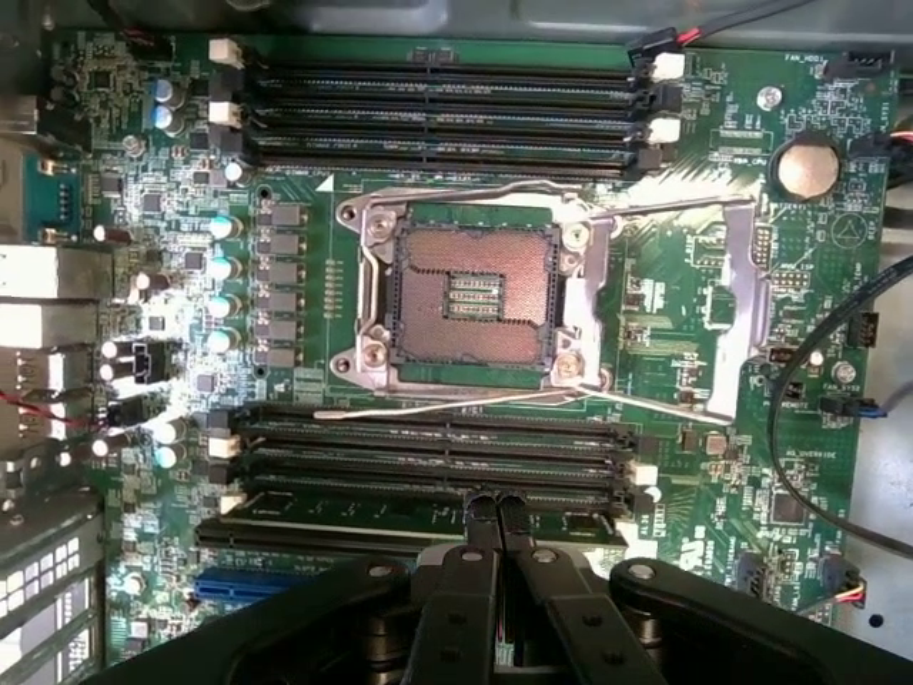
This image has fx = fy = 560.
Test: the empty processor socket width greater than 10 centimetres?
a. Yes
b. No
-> b
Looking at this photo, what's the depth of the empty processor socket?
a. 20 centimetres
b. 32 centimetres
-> a
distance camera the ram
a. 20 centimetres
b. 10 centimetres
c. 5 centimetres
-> a
